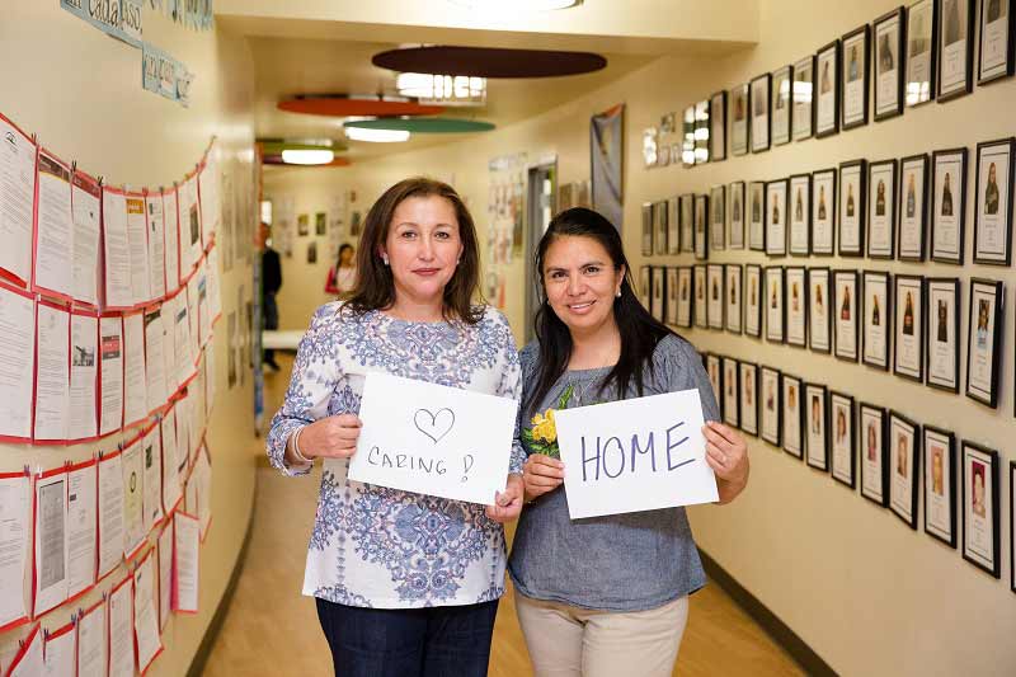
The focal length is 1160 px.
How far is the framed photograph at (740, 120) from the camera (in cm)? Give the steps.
Edge pixels: (739, 85), (739, 155)
Actual span ≈ 33.1 cm
Span in pixels = 155 − 85 = 70 px
Depth = focal length × actual span / span in pixels = 1160 × 33.1 / 70 = 548.5 cm
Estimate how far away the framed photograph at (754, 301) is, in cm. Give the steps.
Edge pixels: (753, 264), (752, 336)
Actual span ≈ 32.9 cm
Span in pixels = √((753 − 752)² + (336 − 264)²) = 72 px
Depth = focal length × actual span / span in pixels = 1160 × 32.9 / 72 = 530.1 cm
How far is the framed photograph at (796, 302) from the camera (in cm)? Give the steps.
Edge pixels: (796, 266), (796, 346)
Actual span ≈ 32.2 cm
Span in pixels = 346 − 266 = 80 px
Depth = focal length × actual span / span in pixels = 1160 × 32.2 / 80 = 466.9 cm
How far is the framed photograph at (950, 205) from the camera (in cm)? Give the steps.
Edge pixels: (950, 149), (947, 263)
Actual span ≈ 32.6 cm
Span in pixels = √((950 − 947)² + (263 − 149)²) = 114 px
Depth = focal length × actual span / span in pixels = 1160 × 32.6 / 114 = 331.7 cm
